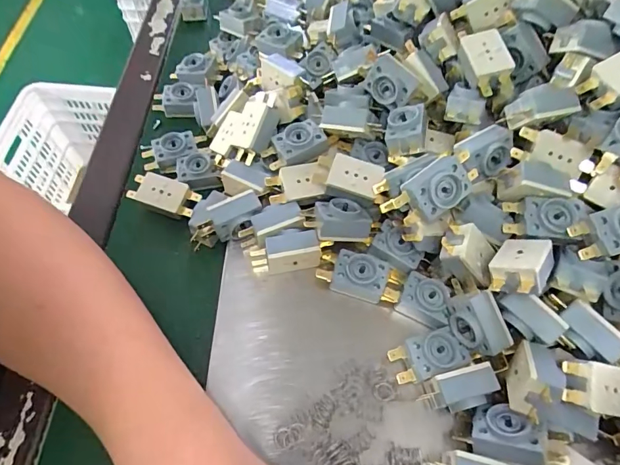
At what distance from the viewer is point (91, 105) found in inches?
46.14

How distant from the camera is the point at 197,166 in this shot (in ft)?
1.138

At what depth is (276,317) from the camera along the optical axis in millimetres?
286

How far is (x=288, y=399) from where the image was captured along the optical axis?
0.838 ft

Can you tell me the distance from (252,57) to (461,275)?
27.1 cm

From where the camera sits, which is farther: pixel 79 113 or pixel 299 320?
pixel 79 113

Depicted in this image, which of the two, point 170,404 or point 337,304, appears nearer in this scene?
point 170,404

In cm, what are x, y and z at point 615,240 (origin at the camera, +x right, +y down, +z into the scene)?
(17.6, 0.5, 23.8)

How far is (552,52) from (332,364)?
0.881ft

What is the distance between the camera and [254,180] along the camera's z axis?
1.000 ft

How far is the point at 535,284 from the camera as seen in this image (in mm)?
225

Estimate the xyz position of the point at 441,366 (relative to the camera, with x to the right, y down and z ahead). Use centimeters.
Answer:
(8.1, 8.3, 25.5)

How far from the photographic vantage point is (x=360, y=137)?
1.023 feet

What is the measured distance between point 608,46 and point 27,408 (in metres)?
0.459

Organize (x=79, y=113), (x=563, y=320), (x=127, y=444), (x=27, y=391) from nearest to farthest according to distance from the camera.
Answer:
(x=127, y=444), (x=563, y=320), (x=27, y=391), (x=79, y=113)

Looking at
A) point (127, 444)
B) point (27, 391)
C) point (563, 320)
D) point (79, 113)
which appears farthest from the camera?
point (79, 113)

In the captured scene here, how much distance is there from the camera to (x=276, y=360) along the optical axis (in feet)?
0.886

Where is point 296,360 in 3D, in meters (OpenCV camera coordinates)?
(-0.009, 0.084, 0.271)

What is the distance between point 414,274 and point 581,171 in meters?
0.134

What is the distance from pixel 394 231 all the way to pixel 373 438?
13.6 centimetres

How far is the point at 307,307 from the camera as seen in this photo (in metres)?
0.293

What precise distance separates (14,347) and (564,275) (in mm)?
335

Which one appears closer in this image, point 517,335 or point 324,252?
point 517,335
